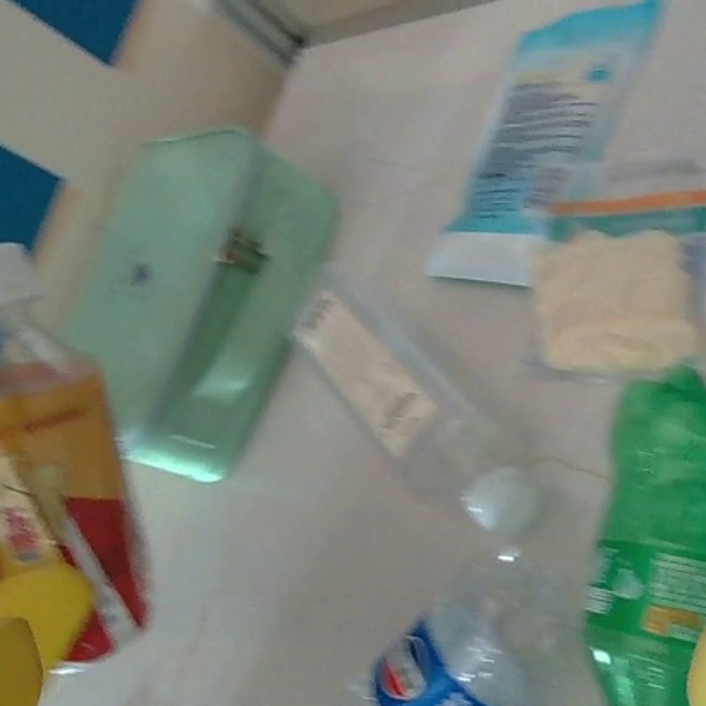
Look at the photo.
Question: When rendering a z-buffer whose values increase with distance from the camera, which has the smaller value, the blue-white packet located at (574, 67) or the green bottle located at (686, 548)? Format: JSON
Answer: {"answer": "the green bottle"}

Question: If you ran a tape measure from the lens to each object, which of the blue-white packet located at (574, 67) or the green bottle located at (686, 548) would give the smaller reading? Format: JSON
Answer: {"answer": "the green bottle"}

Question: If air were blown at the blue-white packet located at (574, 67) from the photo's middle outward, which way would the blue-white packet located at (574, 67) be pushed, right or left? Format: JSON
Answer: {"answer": "right"}

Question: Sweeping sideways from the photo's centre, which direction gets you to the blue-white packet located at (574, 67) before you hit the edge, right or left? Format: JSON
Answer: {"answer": "right"}

